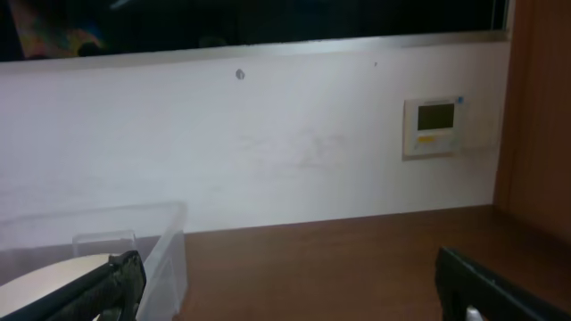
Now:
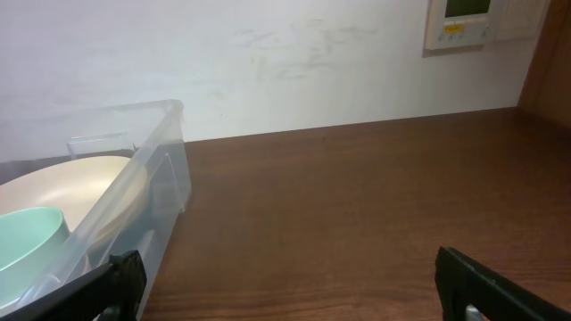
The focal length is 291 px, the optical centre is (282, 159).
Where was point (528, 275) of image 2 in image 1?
out of view
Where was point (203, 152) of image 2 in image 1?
[200, 245]
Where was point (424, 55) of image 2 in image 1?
[403, 159]
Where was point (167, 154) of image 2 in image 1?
[169, 258]
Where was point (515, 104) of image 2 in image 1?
[490, 202]
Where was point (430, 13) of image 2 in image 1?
[405, 127]
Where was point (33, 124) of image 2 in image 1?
[45, 220]
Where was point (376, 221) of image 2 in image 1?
out of view
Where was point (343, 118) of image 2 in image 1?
[333, 213]
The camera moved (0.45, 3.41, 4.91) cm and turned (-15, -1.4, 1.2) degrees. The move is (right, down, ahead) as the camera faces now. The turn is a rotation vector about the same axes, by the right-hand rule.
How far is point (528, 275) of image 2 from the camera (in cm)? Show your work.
Match in image 1: out of view, so can't triangulate
Estimated depth: about 27.2 cm
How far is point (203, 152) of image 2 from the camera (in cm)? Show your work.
Match in image 1: (200, 245)
Lens distortion: small
Corrected for the turn = (200, 245) rotated by (15, 1.4, -1.2) degrees = (212, 168)
Shift in y = 168 - 152 = 16 px
Pixels from centre = 168 - 159 = 9 px
Depth = (focal length * move down - pixels from centre * move ahead) / shift = (291 * 3.41 - 9 * 4.91) / 16 = (992.31 - 44.19) / 16 = 948.12 / 16 = 59.3 cm
